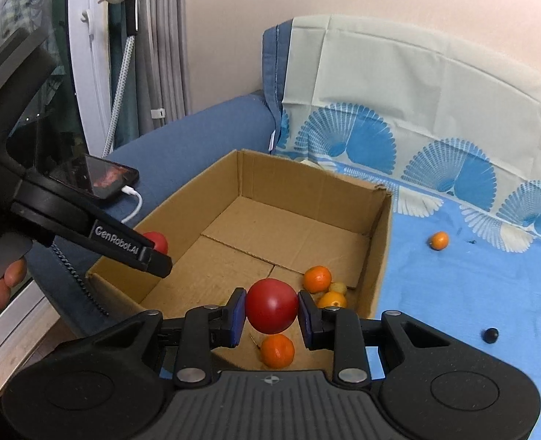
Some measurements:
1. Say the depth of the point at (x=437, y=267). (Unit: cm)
44.7
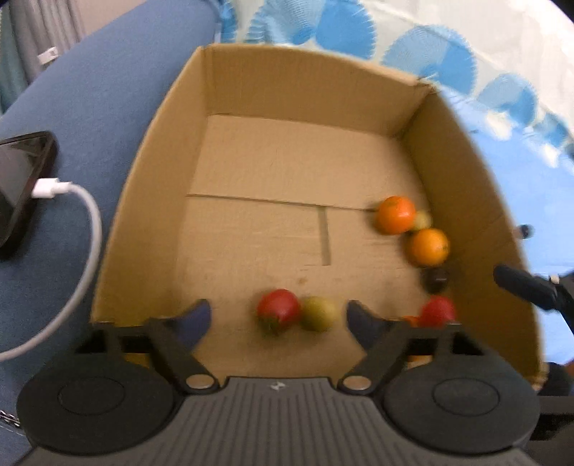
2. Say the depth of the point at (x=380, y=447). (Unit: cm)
3.8
